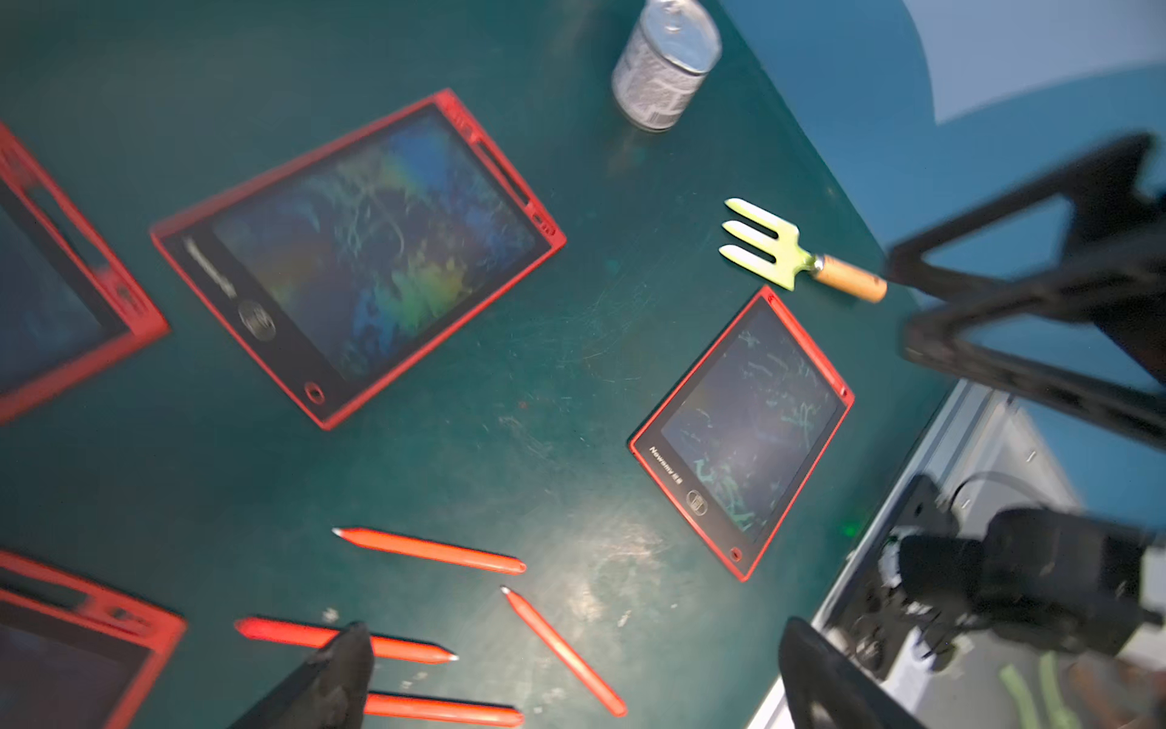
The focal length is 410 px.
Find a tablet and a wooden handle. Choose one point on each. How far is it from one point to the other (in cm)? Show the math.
Tablet: pixel (735, 438), depth ≈ 35.3 cm
Wooden handle: pixel (835, 271), depth ≈ 41.9 cm
Difference in the image plane ≈ 20.2 cm
Depth difference = 41.9 − 35.3 = 6.6 cm
Total distance = √(difference in the image plane² + depth difference²) = √(20.2² + 6.6²) = 21.3 cm
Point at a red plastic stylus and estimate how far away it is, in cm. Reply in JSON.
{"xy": [261, 629], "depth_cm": 21.8}
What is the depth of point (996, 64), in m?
0.376
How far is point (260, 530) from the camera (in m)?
0.227
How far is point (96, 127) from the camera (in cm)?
23.6
